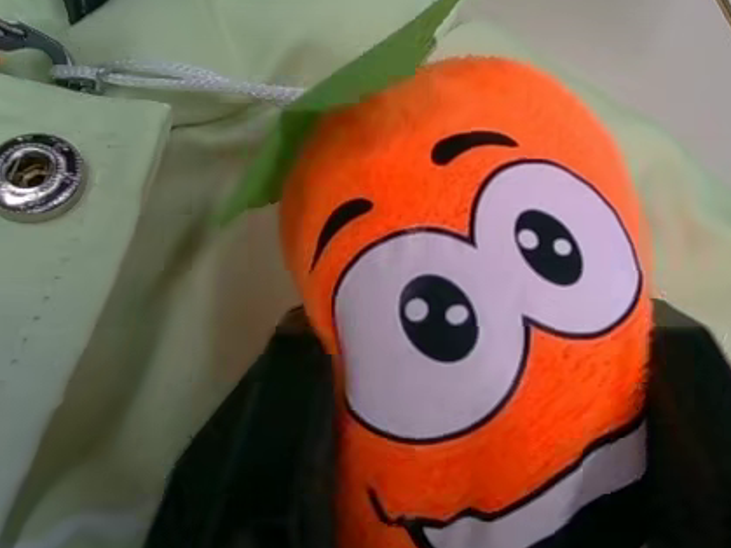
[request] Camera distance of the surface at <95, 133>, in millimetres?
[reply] 94
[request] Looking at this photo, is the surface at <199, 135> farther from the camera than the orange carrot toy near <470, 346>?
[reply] Yes.
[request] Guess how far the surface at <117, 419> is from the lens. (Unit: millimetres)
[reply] 93
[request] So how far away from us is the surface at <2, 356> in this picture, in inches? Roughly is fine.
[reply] 3
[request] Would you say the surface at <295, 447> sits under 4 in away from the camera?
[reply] Yes.
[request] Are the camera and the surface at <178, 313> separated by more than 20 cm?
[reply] No.
